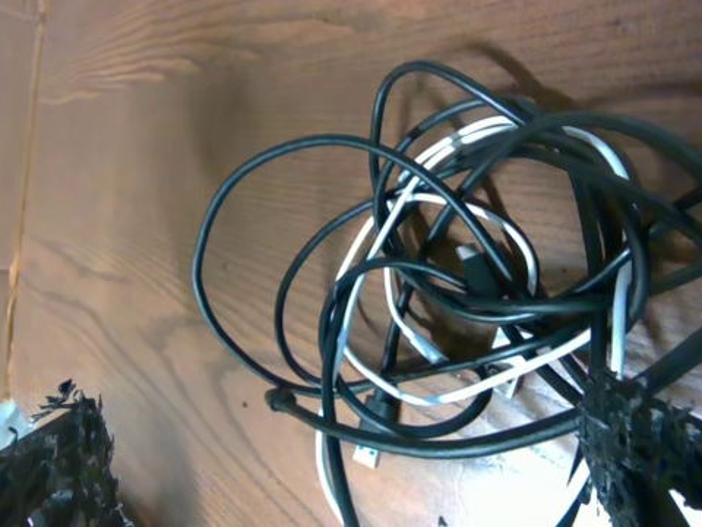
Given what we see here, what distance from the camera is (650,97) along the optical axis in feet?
0.513

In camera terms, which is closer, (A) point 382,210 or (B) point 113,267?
(A) point 382,210

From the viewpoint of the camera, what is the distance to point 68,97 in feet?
1.905

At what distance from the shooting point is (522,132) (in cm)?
16.5

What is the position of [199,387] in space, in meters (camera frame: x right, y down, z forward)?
(-0.109, 0.089, 0.337)

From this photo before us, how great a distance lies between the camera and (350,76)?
0.248 metres

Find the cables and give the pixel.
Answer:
[454,278]

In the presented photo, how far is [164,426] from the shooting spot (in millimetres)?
371

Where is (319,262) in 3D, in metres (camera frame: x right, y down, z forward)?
(-0.017, 0.000, 0.257)

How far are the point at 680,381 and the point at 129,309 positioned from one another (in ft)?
1.343

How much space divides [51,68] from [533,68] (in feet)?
2.288

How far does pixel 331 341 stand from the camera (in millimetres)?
186

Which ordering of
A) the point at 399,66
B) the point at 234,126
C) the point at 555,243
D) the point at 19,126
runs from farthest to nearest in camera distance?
the point at 19,126 > the point at 234,126 > the point at 399,66 > the point at 555,243

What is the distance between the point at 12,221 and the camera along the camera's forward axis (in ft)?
2.308

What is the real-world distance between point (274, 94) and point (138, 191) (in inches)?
7.84

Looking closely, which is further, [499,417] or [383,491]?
[383,491]

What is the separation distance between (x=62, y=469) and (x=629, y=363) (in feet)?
0.526

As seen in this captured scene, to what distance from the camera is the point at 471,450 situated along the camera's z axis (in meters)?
0.142
